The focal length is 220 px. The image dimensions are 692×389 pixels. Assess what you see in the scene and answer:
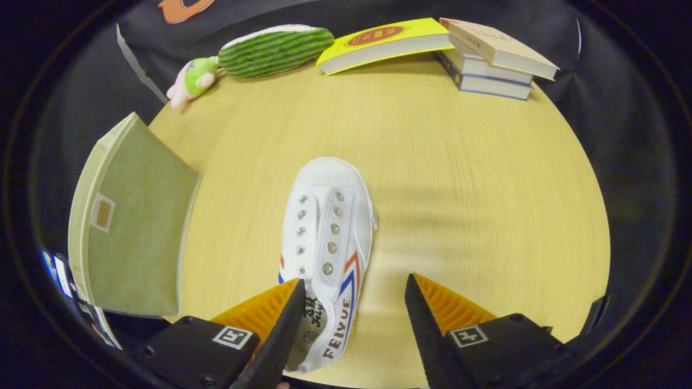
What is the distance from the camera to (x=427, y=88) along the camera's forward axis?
0.984 feet

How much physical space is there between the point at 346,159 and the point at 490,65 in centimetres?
28.0

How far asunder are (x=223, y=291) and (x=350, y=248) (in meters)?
0.187

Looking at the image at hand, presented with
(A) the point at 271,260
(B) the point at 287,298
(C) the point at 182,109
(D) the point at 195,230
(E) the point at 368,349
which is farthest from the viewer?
(C) the point at 182,109

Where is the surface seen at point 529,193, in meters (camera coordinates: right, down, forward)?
(0.221, -0.004, 0.197)

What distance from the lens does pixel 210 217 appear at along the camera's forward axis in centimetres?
27.0

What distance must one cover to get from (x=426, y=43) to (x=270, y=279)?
17.47 inches

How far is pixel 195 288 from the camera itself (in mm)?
226

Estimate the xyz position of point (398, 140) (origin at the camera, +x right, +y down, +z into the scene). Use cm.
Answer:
(6.5, -7.8, 26.3)

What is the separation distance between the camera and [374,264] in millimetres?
203

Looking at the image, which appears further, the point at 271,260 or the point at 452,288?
the point at 271,260

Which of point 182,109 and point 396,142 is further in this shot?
point 182,109

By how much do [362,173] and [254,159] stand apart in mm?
163

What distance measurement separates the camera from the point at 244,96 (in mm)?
400

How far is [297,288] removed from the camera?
0.443 ft

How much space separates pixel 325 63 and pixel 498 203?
0.388 meters

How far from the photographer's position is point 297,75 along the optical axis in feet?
1.282

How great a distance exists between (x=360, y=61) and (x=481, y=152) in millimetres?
275

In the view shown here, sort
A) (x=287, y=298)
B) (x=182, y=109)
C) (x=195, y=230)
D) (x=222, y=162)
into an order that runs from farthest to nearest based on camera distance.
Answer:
(x=182, y=109)
(x=222, y=162)
(x=195, y=230)
(x=287, y=298)

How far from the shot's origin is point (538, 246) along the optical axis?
0.553 ft

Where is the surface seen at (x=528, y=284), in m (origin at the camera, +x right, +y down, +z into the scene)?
(0.194, 0.110, 0.154)

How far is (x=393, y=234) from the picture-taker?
0.213 metres
